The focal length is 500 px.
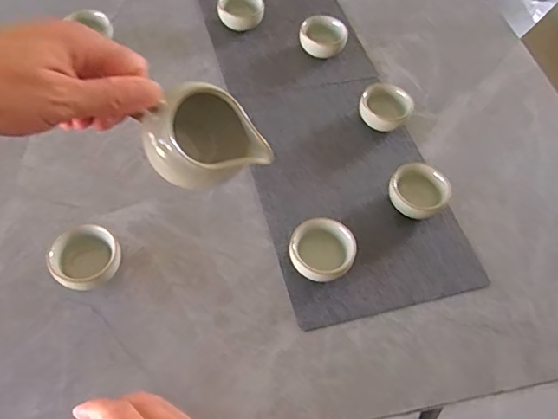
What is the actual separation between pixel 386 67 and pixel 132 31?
338 millimetres

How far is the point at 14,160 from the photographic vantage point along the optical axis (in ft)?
1.742

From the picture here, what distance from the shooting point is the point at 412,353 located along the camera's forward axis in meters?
0.445

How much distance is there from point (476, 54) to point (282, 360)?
49.9 cm

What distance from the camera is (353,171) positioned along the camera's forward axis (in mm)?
553

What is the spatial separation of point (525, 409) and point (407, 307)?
0.987 metres

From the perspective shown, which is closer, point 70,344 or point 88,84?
point 88,84

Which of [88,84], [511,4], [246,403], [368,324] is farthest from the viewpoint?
[511,4]

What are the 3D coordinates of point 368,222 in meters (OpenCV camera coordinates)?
(0.094, 0.013, 0.520)

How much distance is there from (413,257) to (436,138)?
17.1 centimetres

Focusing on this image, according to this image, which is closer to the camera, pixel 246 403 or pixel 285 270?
pixel 246 403

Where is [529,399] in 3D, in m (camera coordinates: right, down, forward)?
(0.625, 0.474, 1.238)

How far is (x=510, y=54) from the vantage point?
68.6 cm

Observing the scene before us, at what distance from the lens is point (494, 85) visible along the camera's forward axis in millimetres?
649

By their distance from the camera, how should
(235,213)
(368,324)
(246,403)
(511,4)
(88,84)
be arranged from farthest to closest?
(511,4)
(235,213)
(368,324)
(246,403)
(88,84)

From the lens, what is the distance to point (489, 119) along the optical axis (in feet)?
2.013

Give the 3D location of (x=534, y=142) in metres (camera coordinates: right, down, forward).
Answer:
(0.306, -0.080, 0.596)

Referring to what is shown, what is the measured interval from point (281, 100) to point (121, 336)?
13.03 inches

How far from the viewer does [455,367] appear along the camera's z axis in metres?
0.439

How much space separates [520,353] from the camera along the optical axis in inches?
17.73

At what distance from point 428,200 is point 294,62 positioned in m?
0.261

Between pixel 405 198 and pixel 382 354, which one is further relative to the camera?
pixel 405 198

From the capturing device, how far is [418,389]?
0.427m
